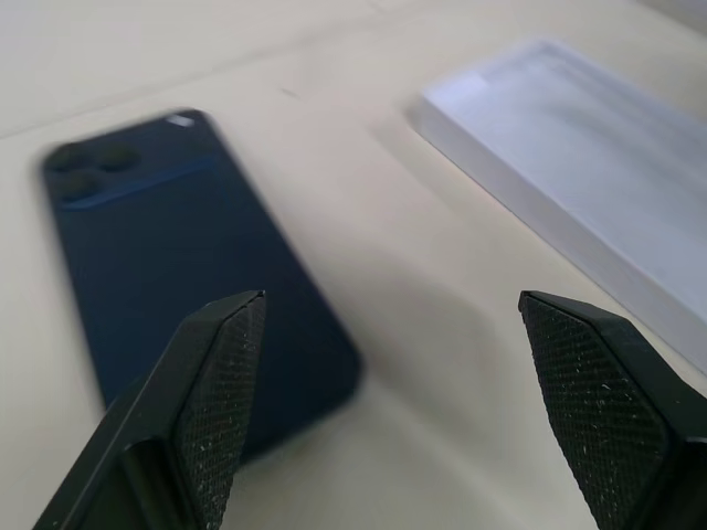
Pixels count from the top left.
Question: how far away is the spot at pixel 434,480 from the spot at pixel 382,236
a. 1.1cm
b. 8.5cm
c. 2.2cm
d. 4.3cm
Answer: b. 8.5cm

Question: how far away is the spot at pixel 325,268 from the spot at pixel 529,80
a. 15.4cm
b. 5.5cm
c. 7.8cm
d. 10.9cm
Answer: a. 15.4cm

Question: how far away is the spot at pixel 587,275 from the spot at pixel 211,361
a. 6.7cm
b. 14.4cm
Answer: b. 14.4cm

